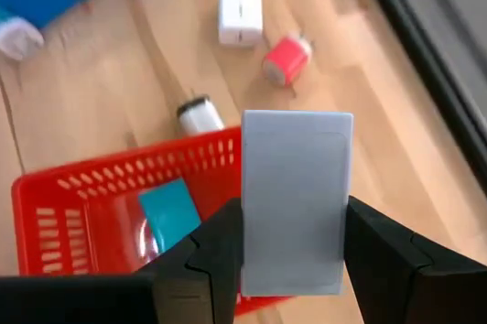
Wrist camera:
Prompt: Across, is the small white rectangular block at (x=297, y=141) bigger than 4.8 cm? True or false?
Response: false

Prompt: Which of the red basket and the small white rectangular block at (x=297, y=141) is the camera farther from?
Response: the red basket

Prompt: What's the span of the small white rectangular block at (x=297, y=141) along its longest direction in centimetres?
Response: about 6.0 cm

